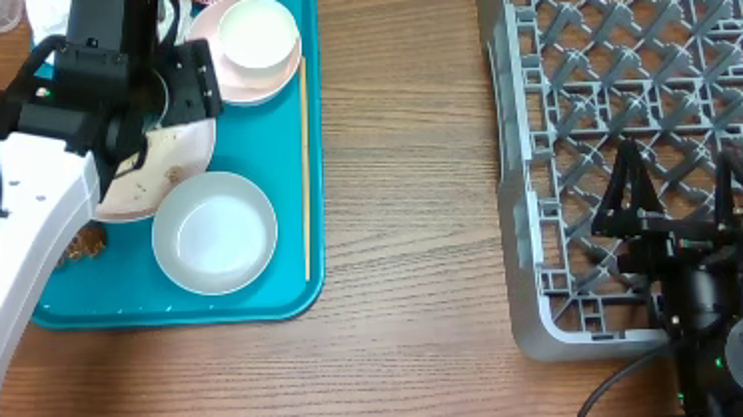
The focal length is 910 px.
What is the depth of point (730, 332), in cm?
59.2
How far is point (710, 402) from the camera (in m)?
0.641
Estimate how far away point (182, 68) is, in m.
0.730
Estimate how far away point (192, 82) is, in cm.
73.1
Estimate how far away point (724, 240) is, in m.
0.754
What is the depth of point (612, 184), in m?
0.733
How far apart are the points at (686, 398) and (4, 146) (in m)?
0.505
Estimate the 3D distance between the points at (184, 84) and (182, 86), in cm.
0.2
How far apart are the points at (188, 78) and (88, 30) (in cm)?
13.7
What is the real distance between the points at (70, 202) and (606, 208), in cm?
42.2
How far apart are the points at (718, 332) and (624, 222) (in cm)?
10.4
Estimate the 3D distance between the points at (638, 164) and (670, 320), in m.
0.120
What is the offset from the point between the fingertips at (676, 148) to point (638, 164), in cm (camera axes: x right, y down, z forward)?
-4.4, 1.1, -3.8
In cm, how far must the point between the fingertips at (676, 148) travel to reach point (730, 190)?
6.0
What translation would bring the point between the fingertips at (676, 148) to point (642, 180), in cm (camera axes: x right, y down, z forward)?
-4.5, 2.2, -5.0
